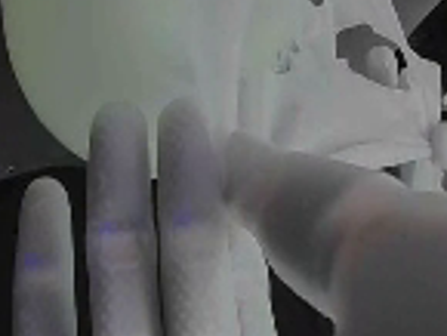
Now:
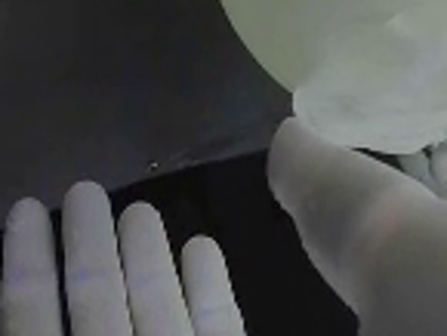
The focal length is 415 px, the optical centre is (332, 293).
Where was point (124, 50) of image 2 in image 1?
out of view
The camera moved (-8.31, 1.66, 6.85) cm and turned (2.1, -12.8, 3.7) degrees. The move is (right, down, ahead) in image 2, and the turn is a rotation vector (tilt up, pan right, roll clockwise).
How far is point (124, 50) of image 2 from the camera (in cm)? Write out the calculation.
Match in image 1: out of view, so can't triangulate
Estimated depth: about 20.5 cm
